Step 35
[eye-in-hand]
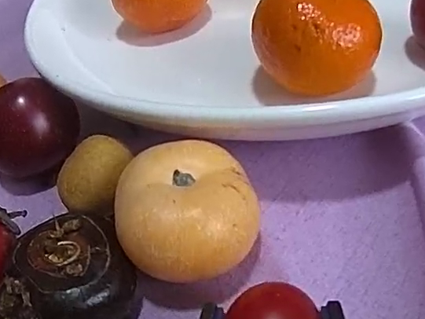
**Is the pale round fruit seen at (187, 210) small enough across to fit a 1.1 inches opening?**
nope

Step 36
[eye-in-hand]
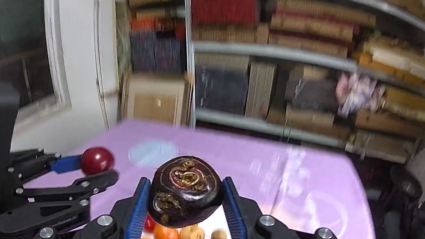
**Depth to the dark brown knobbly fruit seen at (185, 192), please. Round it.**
4 inches

